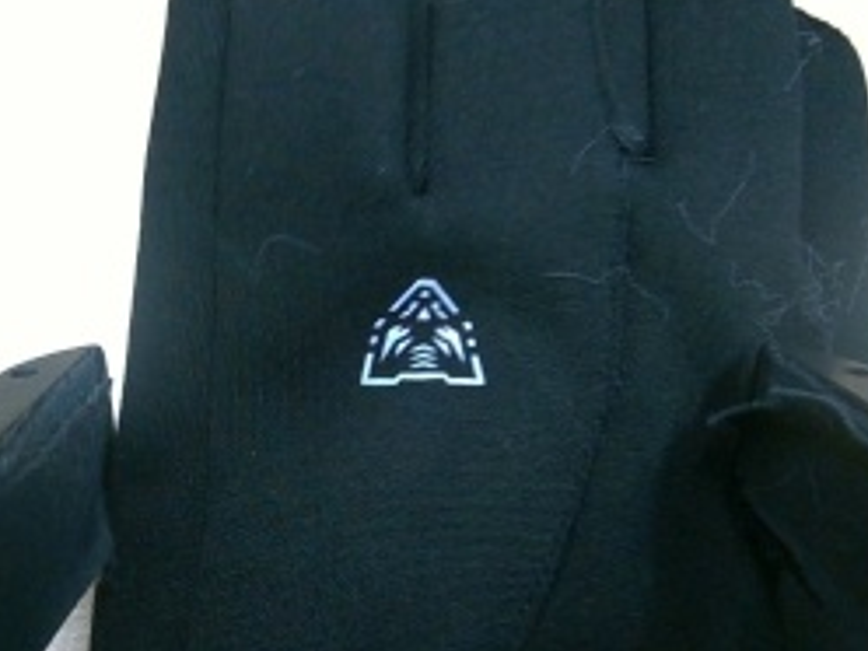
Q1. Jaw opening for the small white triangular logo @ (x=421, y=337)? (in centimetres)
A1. 1.4 centimeters

